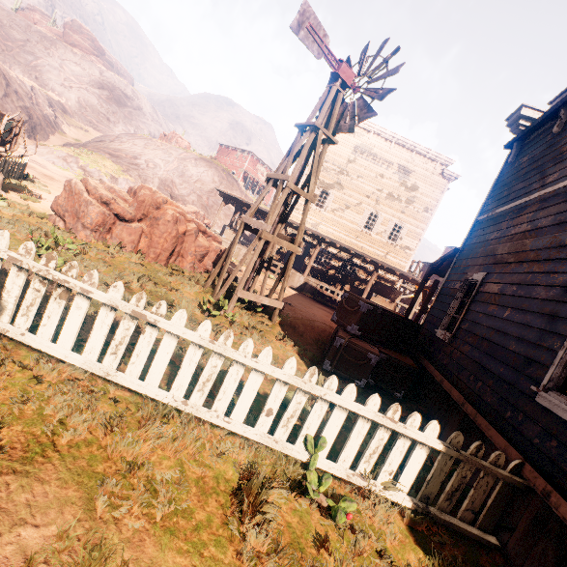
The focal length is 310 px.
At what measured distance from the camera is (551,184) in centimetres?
574

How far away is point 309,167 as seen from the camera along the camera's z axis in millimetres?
22844

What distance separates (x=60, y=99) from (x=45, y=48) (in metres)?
12.2

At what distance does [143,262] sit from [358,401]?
686cm

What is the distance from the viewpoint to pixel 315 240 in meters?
23.4

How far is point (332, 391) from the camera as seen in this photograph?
11.2 ft

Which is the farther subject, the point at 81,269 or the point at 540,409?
the point at 81,269

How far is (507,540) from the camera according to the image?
347 cm

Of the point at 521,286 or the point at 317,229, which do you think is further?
the point at 317,229

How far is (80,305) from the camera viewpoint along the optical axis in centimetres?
322

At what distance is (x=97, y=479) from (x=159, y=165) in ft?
121

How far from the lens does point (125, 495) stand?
232cm

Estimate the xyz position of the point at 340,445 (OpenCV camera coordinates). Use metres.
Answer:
(0.78, 2.22, 4.32)

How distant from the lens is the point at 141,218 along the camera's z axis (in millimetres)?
9386

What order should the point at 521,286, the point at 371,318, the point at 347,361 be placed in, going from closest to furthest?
the point at 521,286
the point at 347,361
the point at 371,318

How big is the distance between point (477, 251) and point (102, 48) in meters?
87.7

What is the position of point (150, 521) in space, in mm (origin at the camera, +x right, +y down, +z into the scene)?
(-953, 1691, 2237)

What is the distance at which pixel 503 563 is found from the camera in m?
3.30

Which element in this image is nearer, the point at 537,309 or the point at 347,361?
the point at 537,309

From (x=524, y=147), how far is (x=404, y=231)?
15.6m

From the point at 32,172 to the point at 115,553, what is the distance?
72.3 feet

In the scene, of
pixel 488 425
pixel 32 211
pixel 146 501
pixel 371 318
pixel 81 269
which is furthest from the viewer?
pixel 32 211

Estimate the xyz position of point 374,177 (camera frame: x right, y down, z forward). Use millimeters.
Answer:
(6713, -7918, 22811)
